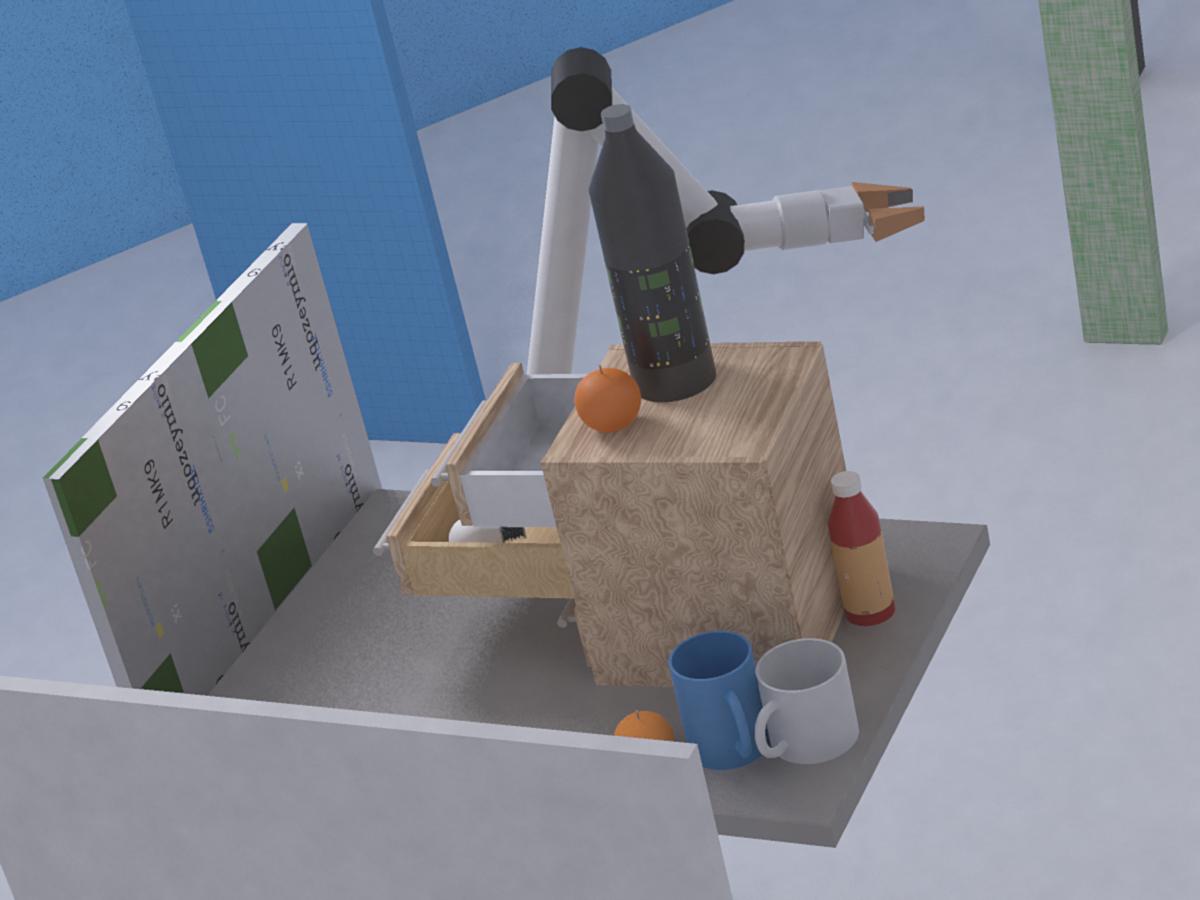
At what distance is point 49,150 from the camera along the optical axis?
19.015 feet

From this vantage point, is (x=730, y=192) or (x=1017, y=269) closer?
(x=1017, y=269)

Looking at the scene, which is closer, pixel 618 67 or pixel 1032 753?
pixel 1032 753

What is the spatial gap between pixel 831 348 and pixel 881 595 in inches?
79.67

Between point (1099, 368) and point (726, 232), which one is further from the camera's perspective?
point (1099, 368)

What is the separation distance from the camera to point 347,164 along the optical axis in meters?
4.736

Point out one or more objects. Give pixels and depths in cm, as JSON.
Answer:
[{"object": "mug", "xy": [718, 697], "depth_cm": 282.0}]

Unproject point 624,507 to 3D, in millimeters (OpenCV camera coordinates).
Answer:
(25, 58, 2894)

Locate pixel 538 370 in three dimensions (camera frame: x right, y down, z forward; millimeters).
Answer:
(-68, -88, 3170)

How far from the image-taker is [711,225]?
3.027 m

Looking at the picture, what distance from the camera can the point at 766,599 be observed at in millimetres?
2901

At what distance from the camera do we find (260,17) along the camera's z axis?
182.73 inches

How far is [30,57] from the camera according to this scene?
5.704 metres

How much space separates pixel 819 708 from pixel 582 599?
0.992 feet

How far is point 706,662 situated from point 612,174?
0.500 m

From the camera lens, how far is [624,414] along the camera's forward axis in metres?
2.889

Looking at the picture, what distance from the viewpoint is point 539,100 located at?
20.307ft

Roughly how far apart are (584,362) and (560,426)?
202.0 centimetres
